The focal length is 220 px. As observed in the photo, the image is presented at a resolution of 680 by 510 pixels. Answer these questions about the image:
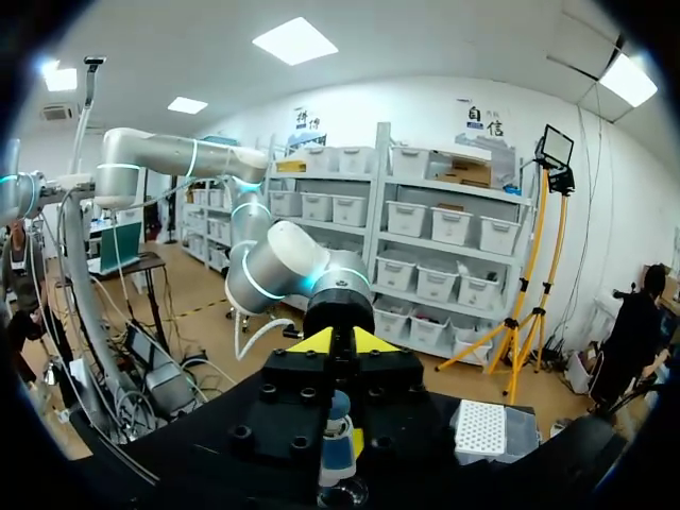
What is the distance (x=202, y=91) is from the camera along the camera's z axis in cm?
214.9

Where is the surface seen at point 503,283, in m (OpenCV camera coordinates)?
(1.398, 0.309, 1.602)

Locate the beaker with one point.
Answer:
[342, 495]

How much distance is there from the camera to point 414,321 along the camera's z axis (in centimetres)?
161.2

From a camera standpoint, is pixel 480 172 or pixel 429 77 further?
pixel 429 77

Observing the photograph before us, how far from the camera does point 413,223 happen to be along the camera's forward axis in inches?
59.88

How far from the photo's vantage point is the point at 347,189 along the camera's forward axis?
217.4 centimetres

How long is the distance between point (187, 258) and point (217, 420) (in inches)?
155.04

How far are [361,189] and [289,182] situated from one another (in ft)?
3.007

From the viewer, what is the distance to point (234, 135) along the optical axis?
10.217 feet

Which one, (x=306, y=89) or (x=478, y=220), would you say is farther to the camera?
(x=306, y=89)

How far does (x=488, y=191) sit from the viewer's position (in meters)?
1.225

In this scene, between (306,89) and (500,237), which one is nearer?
(500,237)

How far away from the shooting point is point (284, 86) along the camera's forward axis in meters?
2.308

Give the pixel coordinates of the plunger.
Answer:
(337, 442)

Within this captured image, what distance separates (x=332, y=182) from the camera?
88.39 inches

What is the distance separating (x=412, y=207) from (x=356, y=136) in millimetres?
1159

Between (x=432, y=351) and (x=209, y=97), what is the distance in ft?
13.872

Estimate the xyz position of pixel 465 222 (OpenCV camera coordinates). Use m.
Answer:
(0.810, -0.170, 1.337)
